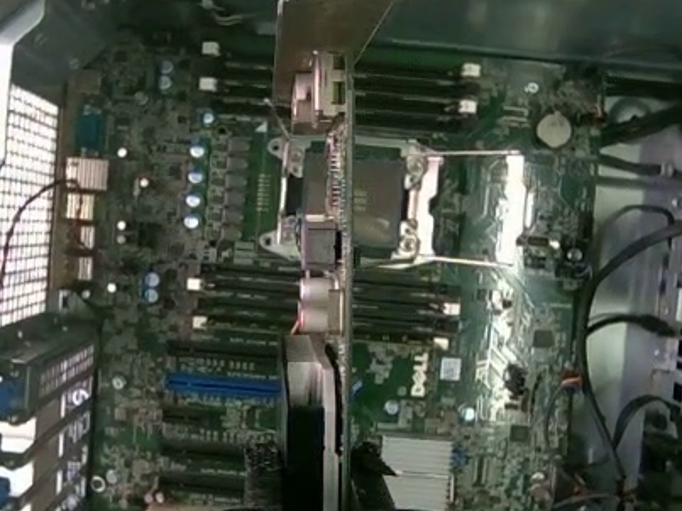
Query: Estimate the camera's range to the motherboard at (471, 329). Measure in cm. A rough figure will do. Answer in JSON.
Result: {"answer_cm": 40}
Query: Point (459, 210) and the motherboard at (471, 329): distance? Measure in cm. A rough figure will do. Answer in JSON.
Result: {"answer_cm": 7}
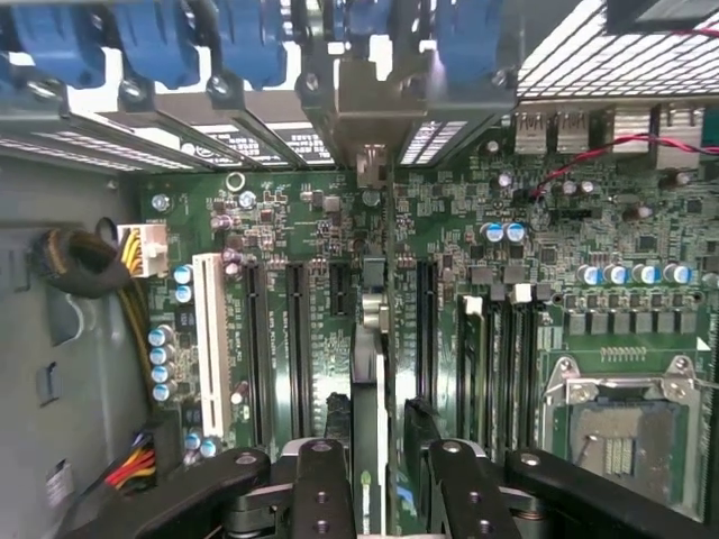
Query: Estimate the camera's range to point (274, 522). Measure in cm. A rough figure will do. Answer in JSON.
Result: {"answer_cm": 9}
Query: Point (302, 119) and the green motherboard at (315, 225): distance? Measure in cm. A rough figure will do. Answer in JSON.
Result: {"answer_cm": 9}
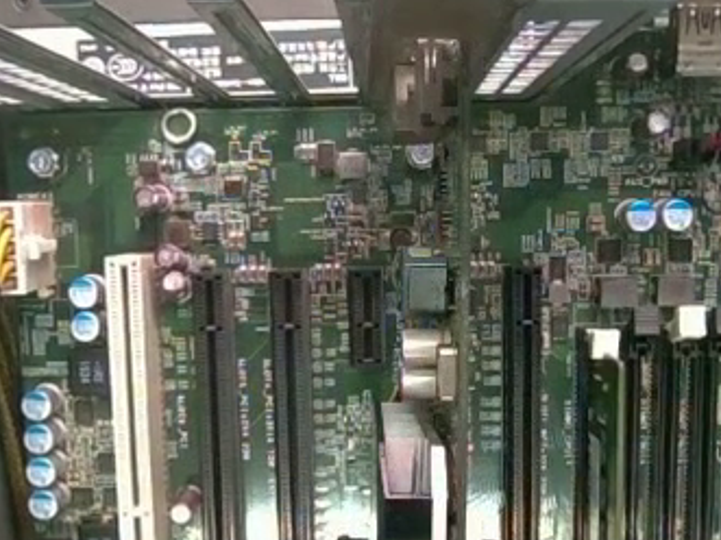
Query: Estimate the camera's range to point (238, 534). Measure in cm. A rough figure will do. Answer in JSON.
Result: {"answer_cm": 23}
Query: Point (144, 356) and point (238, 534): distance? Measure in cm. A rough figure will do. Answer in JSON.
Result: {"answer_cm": 6}
